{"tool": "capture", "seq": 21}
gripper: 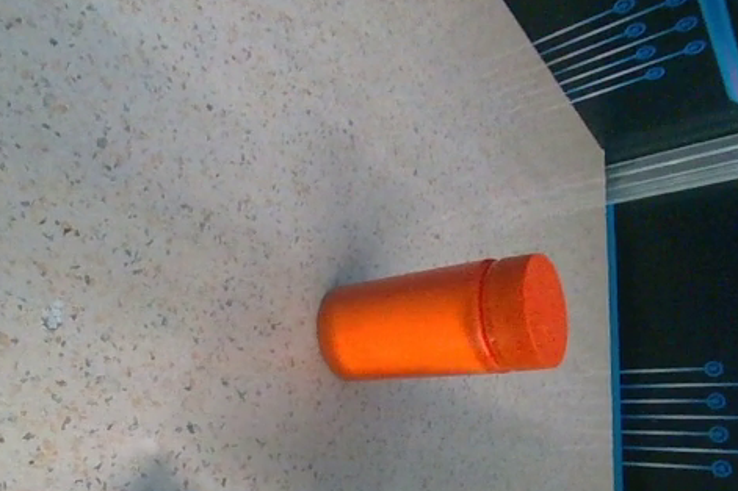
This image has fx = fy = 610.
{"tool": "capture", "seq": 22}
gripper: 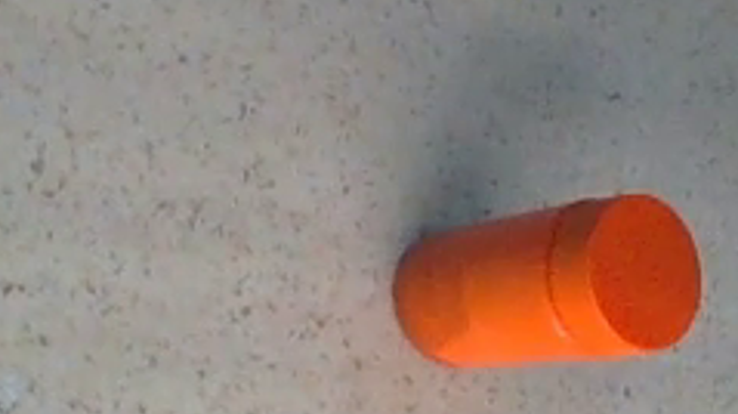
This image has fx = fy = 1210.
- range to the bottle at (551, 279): 37.9cm.
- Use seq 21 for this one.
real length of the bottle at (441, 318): 11.7cm.
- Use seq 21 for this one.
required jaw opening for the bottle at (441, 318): 4.9cm.
